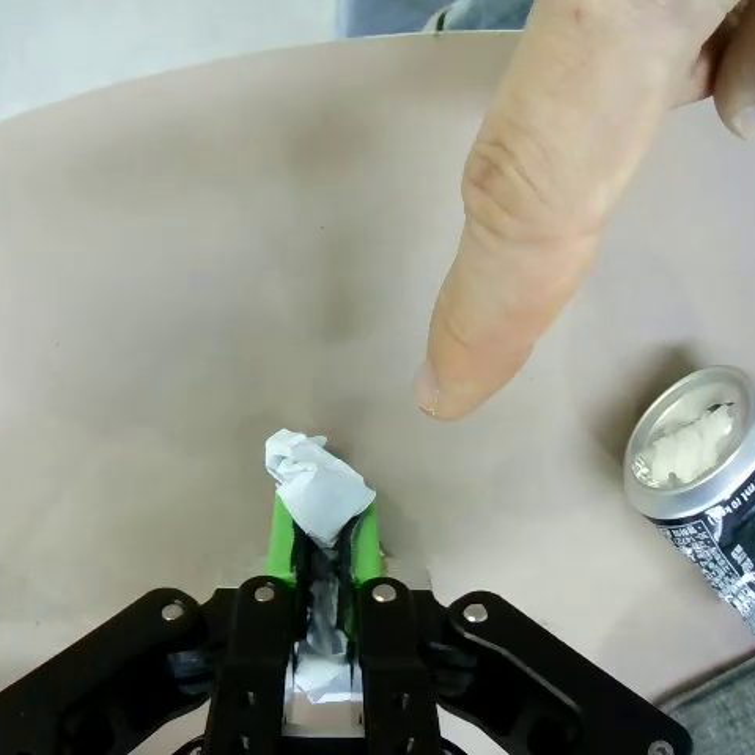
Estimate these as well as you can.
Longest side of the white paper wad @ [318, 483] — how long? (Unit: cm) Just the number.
3.0
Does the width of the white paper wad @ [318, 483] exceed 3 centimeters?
no
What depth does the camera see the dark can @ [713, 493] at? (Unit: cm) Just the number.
11.1
